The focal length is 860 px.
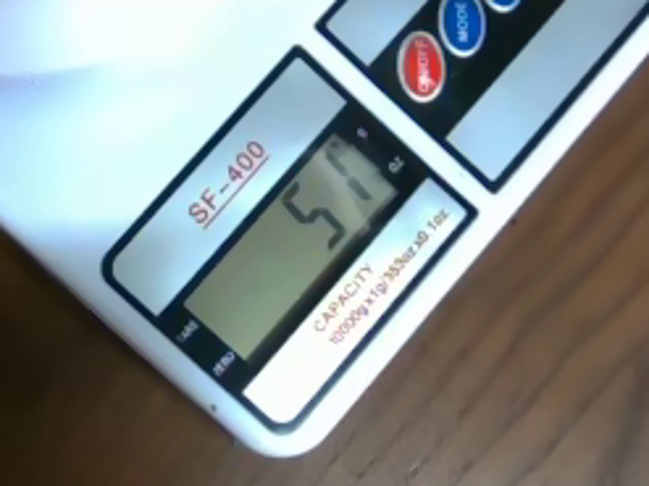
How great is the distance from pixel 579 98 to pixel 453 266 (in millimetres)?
51

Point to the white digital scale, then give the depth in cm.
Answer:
(82, 182), 17.4 cm

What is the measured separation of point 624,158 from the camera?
22.0 cm

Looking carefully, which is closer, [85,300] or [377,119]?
[85,300]

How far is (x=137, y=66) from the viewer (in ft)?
0.591

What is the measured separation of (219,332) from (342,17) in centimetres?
7.5

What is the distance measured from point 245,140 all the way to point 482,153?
53mm

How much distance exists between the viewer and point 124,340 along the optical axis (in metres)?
0.171

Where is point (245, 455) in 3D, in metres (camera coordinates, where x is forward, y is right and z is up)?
(0.184, -0.017, -0.046)

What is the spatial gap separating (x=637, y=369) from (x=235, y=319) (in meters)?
0.094

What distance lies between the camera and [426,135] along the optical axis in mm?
199

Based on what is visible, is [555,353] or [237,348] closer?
[237,348]

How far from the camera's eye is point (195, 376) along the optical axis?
170 millimetres

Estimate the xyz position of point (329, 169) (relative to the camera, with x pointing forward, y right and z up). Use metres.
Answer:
(0.190, 0.000, 0.016)

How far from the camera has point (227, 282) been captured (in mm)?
177

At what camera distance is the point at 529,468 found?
198 millimetres

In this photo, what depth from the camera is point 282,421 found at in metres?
0.174

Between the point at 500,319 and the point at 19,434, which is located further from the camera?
the point at 500,319
